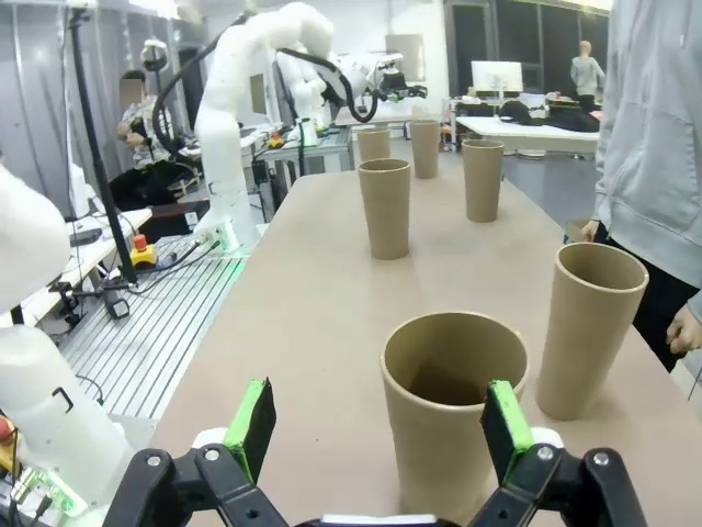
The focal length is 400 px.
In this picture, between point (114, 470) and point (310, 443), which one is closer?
point (310, 443)

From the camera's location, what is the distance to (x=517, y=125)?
1.913 m

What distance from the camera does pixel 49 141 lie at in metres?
2.799

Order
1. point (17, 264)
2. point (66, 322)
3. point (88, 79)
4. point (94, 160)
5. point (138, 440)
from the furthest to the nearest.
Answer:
point (88, 79) > point (66, 322) > point (94, 160) > point (138, 440) > point (17, 264)

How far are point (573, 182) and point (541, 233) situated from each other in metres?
3.923

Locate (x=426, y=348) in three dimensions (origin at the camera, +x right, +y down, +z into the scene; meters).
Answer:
(0.052, 0.046, 0.263)

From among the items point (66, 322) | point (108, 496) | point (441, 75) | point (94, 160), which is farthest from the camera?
point (441, 75)

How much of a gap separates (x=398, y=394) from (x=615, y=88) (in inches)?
33.62

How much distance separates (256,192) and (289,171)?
0.304 meters

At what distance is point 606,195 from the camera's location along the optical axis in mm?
728

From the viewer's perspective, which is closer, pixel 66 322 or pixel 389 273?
pixel 389 273

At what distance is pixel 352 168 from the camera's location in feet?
9.052

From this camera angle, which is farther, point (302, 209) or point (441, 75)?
point (441, 75)

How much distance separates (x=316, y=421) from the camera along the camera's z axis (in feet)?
1.266

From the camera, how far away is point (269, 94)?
10.245 feet

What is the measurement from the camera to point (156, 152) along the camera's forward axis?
9.868 ft

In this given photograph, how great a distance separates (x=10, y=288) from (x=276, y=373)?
1.073 ft

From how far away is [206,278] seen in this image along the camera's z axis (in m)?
1.002

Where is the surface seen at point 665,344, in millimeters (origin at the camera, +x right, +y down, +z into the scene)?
(615, 124, 592)

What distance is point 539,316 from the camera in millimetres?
495

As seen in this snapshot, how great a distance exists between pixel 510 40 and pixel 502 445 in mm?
6355

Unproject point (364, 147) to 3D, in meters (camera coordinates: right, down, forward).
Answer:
(0.036, -0.338, 0.967)

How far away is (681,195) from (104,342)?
46.64 inches
